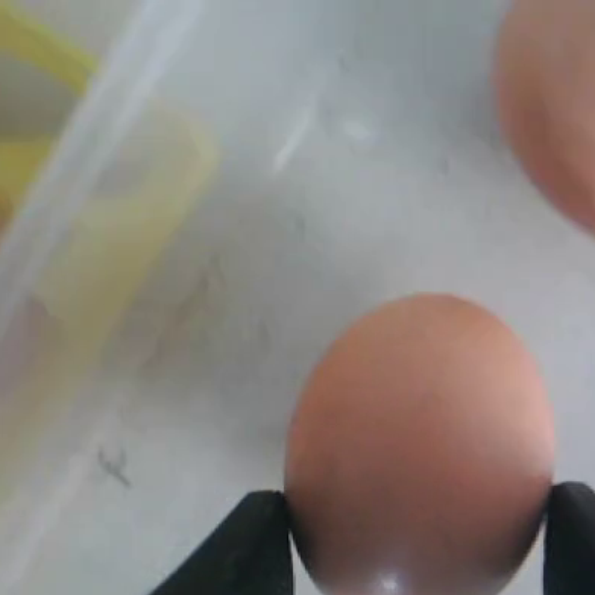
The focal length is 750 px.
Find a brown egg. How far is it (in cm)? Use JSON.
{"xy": [419, 447], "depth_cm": 10.3}
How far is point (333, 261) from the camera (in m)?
0.15
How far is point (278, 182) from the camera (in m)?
0.15
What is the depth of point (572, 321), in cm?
14.6
